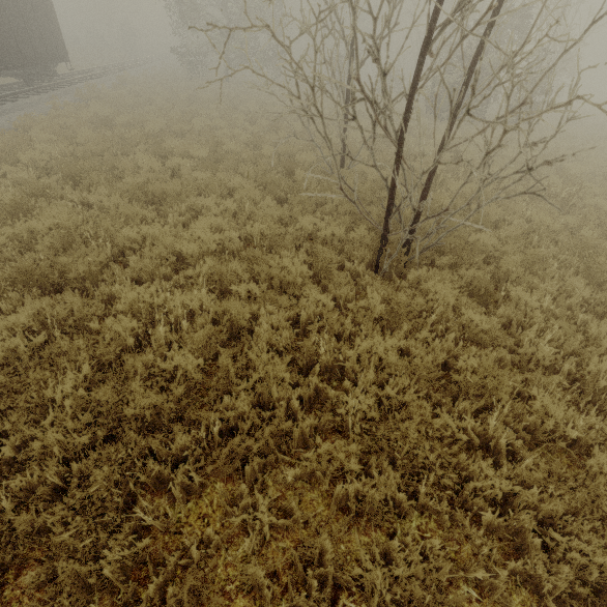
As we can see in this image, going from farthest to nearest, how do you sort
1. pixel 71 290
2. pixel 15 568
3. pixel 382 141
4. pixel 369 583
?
pixel 382 141 → pixel 71 290 → pixel 15 568 → pixel 369 583

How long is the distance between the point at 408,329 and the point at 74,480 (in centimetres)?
392

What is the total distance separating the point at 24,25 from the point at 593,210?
22439 millimetres

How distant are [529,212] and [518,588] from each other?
26.3 feet

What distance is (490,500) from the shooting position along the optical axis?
2.96m

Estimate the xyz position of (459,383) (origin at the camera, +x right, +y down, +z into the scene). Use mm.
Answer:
(1744, 888, 3691)

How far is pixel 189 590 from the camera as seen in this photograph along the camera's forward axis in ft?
8.06

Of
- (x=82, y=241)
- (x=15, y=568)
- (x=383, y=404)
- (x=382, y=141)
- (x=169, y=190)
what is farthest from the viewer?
(x=382, y=141)

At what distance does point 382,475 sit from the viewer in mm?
2918

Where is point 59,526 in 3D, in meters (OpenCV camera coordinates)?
(-1.79, 1.63, 2.52)

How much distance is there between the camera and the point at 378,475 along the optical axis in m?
3.01

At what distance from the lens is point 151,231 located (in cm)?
561

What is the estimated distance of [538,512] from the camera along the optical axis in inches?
112

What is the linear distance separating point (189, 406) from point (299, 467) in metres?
1.44

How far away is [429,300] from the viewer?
16.8 feet

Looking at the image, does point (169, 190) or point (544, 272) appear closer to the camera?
point (544, 272)

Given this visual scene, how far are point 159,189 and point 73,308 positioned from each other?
154 inches

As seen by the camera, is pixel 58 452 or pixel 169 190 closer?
pixel 58 452

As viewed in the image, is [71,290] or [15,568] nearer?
[15,568]

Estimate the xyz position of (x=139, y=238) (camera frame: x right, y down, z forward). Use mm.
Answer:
(-2785, -1113, 5666)

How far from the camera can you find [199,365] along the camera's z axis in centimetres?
403

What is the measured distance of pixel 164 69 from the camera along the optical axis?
108 feet
